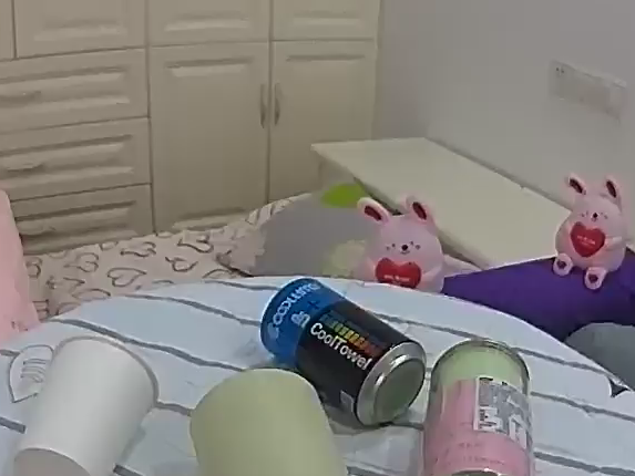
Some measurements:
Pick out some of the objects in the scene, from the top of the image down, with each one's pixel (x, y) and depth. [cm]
1. pink bunny toy: [594, 236]; 94.4 cm
2. pink bunny toy: [405, 249]; 83.0 cm
3. blue and black can: [364, 368]; 42.7 cm

